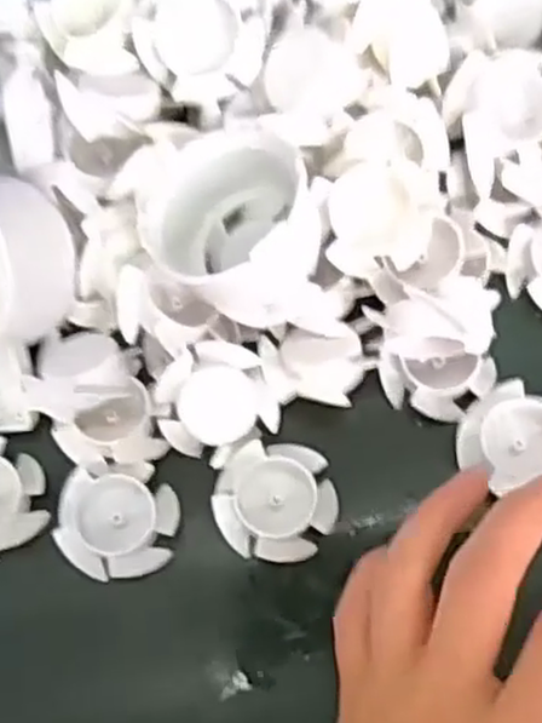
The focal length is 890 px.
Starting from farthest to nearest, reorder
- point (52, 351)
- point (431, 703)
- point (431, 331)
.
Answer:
1. point (52, 351)
2. point (431, 331)
3. point (431, 703)

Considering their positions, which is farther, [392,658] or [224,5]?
[224,5]

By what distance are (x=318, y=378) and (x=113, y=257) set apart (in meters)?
0.08

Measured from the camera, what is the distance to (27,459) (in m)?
0.32

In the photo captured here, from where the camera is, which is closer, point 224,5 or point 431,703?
point 431,703

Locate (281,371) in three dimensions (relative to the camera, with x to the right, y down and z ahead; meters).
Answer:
(0.004, 0.004, 0.310)

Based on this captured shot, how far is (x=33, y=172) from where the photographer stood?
31.2 centimetres

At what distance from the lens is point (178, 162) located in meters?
0.30

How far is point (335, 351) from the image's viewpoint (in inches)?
12.19

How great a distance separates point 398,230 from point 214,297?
6.7 cm

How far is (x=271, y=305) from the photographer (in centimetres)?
30.7

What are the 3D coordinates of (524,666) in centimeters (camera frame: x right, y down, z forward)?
(7.0, 8.4, 23.8)

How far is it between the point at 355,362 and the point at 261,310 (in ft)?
0.12

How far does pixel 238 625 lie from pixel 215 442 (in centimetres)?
7.5

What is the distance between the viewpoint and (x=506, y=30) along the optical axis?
33.8 centimetres

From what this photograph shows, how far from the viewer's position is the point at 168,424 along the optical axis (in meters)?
0.31

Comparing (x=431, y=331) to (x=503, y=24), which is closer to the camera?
(x=431, y=331)

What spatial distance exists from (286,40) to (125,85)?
0.06 metres

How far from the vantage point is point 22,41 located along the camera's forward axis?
1.071ft

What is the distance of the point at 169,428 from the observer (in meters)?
0.31

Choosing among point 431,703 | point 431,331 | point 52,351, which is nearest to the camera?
point 431,703

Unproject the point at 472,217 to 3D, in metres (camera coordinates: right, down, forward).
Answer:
(0.073, -0.051, 0.337)

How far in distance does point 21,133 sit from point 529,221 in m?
0.18
